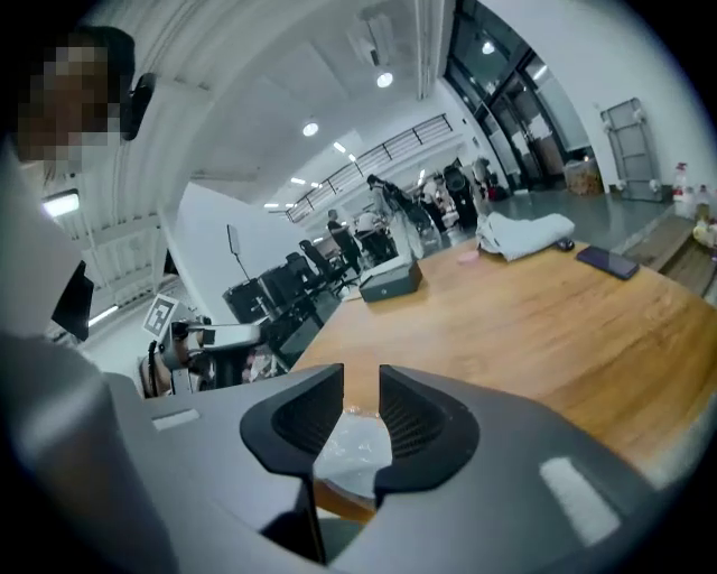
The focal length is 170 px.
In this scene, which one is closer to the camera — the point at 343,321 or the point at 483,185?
the point at 343,321

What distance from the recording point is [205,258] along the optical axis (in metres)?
1.90

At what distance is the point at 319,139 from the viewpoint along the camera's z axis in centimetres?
492.9

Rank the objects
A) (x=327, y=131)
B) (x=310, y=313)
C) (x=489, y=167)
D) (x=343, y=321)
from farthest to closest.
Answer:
(x=327, y=131), (x=489, y=167), (x=310, y=313), (x=343, y=321)

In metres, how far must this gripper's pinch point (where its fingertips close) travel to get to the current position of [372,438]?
0.21

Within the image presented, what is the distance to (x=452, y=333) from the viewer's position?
0.33m

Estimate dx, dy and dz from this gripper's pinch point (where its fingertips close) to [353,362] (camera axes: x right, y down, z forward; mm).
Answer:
(-12, 148, 311)

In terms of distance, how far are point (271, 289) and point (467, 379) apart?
314.9cm

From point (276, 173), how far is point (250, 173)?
0.98 meters

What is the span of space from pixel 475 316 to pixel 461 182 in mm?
3068

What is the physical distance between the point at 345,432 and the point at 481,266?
0.61m

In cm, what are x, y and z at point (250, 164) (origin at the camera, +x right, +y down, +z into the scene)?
(-390.8, -429.7, 462.4)

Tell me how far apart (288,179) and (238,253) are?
537.3 cm

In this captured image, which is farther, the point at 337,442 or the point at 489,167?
the point at 489,167

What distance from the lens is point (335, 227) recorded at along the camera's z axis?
3.52 m

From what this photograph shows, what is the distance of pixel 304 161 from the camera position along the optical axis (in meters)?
5.42

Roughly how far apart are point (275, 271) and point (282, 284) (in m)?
0.28

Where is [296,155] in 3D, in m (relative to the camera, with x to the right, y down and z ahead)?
(-2.364, -4.787, 5.121)

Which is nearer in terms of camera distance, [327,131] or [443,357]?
[443,357]

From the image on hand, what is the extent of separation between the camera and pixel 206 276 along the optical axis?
71.04 inches

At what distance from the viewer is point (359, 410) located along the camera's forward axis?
10.72 inches

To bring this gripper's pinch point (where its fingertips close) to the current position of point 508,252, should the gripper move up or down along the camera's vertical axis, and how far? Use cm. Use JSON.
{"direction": "up", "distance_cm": 15.5}

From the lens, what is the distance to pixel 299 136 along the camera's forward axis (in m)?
4.54

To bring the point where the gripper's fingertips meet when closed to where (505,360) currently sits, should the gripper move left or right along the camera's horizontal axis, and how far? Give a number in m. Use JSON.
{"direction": "right", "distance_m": 0.239}

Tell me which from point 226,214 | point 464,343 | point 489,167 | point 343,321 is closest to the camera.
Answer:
point 464,343

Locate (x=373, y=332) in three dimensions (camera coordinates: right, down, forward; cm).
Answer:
(4.0, 14.4, 50.7)

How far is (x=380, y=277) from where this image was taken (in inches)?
29.36
